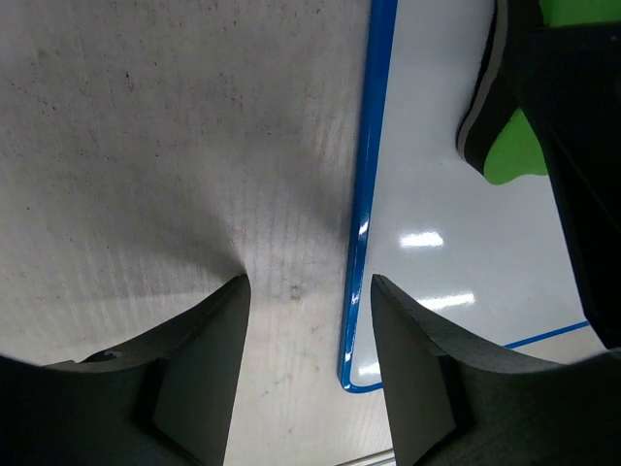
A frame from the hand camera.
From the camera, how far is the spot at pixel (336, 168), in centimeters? About 12.9 cm
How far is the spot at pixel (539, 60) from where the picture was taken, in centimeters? About 7.6 cm
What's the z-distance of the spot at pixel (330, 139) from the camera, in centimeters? About 12.2 cm
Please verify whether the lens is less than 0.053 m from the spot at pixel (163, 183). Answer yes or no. No
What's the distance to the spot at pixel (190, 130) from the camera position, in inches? About 4.2 in
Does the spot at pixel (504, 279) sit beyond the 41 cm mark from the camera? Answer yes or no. No
